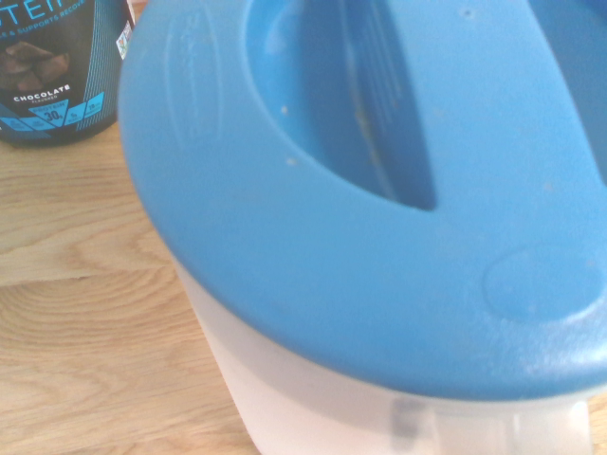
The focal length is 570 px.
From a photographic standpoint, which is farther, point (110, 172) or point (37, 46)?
point (110, 172)

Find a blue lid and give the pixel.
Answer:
(332,190)

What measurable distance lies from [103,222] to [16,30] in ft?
0.407

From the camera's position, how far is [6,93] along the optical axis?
0.352 meters

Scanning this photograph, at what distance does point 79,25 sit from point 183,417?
0.234 meters

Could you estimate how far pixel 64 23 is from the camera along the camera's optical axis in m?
0.332

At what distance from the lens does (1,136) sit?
0.394 m

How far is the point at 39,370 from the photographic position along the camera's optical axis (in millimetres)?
329

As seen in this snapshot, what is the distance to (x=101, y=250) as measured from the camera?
1.210 feet

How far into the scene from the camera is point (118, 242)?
37.2 cm

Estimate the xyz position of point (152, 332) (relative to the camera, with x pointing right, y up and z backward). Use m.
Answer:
(-0.090, -0.061, -0.343)

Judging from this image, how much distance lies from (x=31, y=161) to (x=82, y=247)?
0.082 m

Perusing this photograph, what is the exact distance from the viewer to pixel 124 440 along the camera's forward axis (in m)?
0.311

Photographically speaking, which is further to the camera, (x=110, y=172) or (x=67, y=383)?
(x=110, y=172)

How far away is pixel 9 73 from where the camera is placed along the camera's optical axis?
339mm

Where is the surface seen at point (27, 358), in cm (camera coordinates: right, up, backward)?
(-15.8, -7.4, -33.2)

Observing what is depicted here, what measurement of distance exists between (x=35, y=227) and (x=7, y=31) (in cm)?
12.3

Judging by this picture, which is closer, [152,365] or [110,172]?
[152,365]
